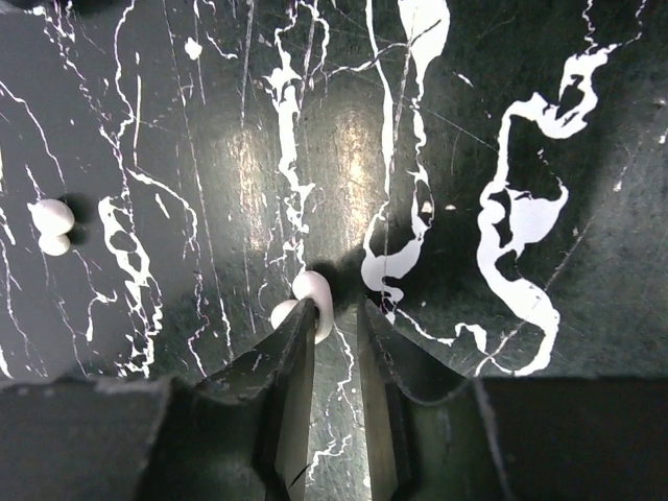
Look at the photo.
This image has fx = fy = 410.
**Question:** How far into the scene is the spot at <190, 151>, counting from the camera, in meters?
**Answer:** 0.157 m

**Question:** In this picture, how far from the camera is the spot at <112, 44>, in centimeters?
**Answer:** 15.3 cm

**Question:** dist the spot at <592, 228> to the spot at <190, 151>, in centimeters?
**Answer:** 13.9 cm

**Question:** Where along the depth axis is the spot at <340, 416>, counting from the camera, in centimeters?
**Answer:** 17.8 cm

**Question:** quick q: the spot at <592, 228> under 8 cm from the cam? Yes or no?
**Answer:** no

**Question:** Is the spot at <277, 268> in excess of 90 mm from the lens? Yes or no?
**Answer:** yes

